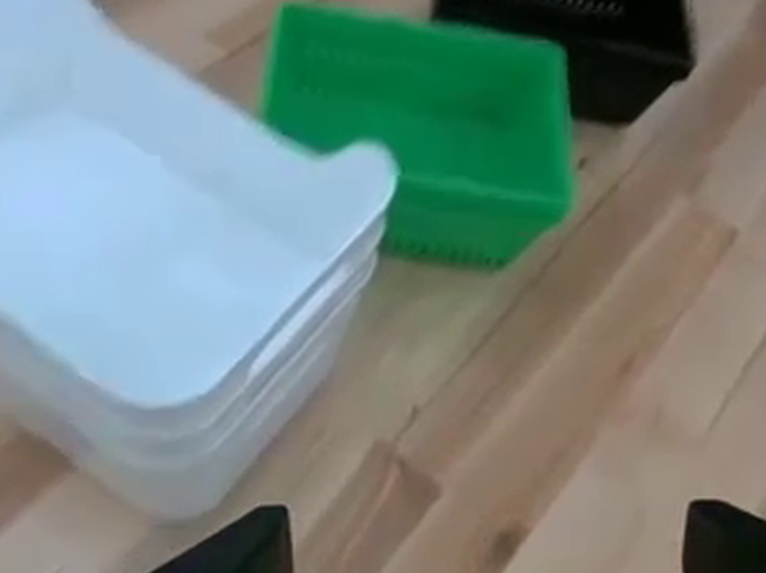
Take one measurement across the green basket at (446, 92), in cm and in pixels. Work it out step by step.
True size ≈ 12.3 cm
Edge pixels: (401, 252), (435, 25)
Size in pixels = √((435 - 401)² + (252 - 25)²) = 230 px
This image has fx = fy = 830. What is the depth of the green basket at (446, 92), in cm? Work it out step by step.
Distance = focal length × true size / size in pixels = 830 × 12.3 / 230 = 44.4 cm
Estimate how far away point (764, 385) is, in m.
0.450
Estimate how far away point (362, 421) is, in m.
0.392
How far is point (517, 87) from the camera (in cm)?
45.8
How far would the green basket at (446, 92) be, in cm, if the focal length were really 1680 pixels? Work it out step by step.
Distance = focal length × true size / size in pixels = 1680 × 12.3 / 230 = 89.8 cm
